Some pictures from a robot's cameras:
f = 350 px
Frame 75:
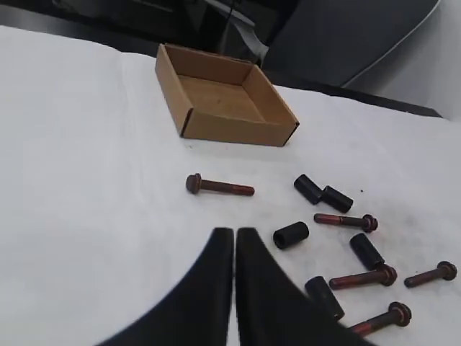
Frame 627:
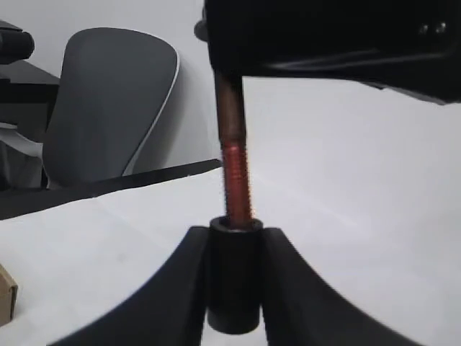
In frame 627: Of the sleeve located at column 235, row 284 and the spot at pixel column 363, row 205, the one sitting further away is the spot at pixel column 363, row 205.
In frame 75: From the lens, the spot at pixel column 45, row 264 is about twenty-four centimetres away.
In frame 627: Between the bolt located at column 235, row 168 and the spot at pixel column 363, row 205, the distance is sixty-seven centimetres.
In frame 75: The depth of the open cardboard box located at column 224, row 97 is fifty-two centimetres.
